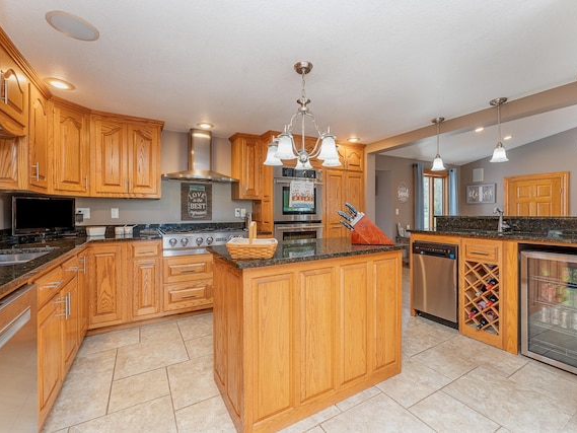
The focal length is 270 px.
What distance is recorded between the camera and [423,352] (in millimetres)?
2326

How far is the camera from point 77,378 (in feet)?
6.45

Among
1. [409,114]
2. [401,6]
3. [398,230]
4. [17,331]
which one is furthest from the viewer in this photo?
[398,230]

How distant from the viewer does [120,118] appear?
3038 millimetres

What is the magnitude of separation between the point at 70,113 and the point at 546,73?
426 cm

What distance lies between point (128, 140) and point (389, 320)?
10.5 ft

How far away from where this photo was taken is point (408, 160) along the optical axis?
6.36m

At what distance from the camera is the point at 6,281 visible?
45.1 inches

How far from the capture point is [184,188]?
3777 mm

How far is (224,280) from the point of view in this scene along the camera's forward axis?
5.43ft

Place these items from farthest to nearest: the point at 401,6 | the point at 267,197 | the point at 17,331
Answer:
the point at 267,197 > the point at 401,6 > the point at 17,331

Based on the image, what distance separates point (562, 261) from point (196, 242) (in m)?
3.27

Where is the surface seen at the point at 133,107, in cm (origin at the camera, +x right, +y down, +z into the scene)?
(-160, -112, 284)

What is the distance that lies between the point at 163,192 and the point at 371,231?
2.85 meters

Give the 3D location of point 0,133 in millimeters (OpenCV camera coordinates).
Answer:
(-2033, -587, 1949)

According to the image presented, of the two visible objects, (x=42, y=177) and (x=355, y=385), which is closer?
(x=355, y=385)

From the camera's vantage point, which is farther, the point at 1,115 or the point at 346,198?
the point at 346,198

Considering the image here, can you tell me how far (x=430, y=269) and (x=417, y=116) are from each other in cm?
174

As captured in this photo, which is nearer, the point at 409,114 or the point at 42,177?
the point at 42,177

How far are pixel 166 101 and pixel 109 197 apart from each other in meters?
1.30

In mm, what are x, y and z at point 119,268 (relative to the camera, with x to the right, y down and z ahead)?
(-1711, 524, 2783)

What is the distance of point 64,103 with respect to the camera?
2641mm

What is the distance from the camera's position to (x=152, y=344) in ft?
8.23
